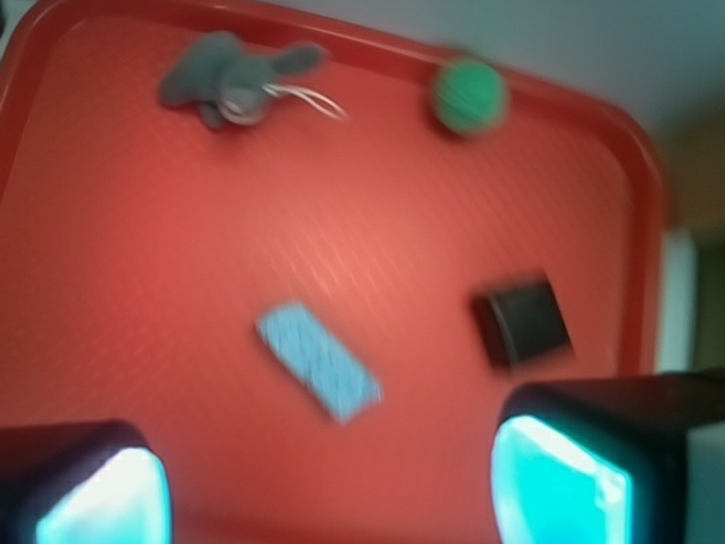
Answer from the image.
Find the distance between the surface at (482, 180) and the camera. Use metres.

Around 0.285 metres.

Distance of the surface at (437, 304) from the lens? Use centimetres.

It's about 26.9 centimetres away.

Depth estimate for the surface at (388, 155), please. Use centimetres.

I'd estimate 27.4 centimetres.

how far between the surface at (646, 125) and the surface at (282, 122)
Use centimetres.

Estimated: 25.5 centimetres.

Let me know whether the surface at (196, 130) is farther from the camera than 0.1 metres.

Yes.

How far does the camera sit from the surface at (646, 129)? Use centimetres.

It's roughly 31.3 centimetres from the lens.

